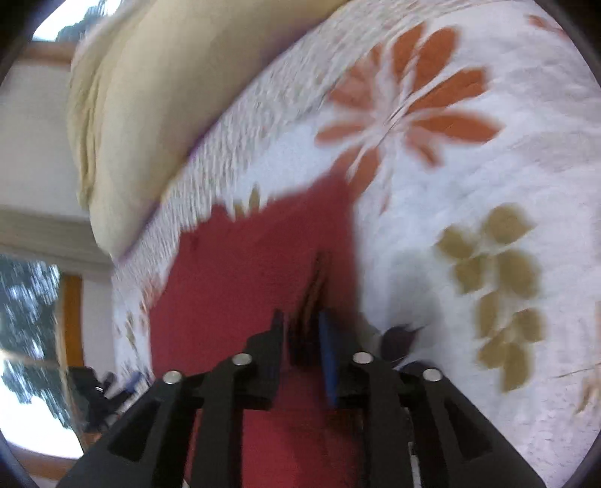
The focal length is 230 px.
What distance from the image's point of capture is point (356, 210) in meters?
0.153

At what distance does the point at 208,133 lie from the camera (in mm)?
382

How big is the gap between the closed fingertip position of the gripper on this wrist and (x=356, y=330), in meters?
0.036

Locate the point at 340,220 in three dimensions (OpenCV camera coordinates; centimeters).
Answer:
(2.8, -2.5, 15.9)

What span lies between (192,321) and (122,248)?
0.624 meters

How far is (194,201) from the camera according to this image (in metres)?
0.360

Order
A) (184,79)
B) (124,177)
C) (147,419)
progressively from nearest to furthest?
(147,419), (184,79), (124,177)

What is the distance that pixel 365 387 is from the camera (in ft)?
0.208

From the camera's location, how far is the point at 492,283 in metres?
0.083

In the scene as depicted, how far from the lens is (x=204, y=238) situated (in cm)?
29.8

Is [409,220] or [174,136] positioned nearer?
[409,220]

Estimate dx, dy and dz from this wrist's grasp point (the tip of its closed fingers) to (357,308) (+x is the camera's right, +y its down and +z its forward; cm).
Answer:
(3.4, -0.3, 1.0)

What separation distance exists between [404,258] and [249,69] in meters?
0.388

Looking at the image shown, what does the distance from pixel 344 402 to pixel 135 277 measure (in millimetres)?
742

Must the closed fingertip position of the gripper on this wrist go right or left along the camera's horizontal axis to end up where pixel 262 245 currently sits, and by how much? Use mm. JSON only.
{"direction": "left", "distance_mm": 35}

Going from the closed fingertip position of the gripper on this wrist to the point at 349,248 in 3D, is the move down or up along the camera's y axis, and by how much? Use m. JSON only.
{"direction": "up", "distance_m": 0.041}

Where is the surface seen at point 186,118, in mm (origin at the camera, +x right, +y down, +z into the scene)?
(-214, -258, 339)

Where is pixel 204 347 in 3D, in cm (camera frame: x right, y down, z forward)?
(-11.2, 10.7, 23.6)

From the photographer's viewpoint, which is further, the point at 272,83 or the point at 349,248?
the point at 272,83

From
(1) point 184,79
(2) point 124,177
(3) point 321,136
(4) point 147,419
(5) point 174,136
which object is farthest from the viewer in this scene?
(2) point 124,177

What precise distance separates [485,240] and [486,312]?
36mm

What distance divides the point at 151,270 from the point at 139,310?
131mm

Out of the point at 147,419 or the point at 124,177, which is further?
the point at 124,177

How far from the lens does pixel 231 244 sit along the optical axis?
245mm

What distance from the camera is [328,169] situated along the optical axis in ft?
0.585

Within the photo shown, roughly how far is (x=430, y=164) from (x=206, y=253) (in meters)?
0.266

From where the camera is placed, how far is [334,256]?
0.514 feet
